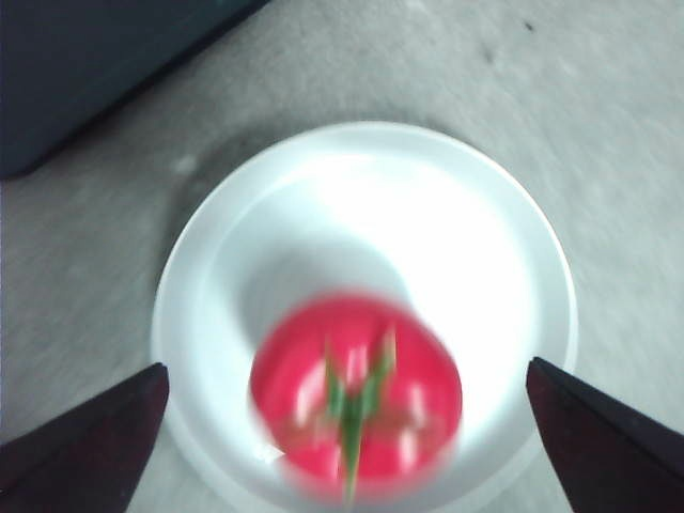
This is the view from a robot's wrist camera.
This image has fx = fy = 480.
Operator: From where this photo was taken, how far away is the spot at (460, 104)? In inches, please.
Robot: About 8.9 in.
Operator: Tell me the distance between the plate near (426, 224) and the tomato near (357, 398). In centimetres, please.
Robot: It comes to 9.3 cm.
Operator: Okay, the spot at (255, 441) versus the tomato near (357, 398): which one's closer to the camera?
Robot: Should be the tomato near (357, 398).
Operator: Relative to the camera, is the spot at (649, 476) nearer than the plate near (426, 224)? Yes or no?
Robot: Yes.
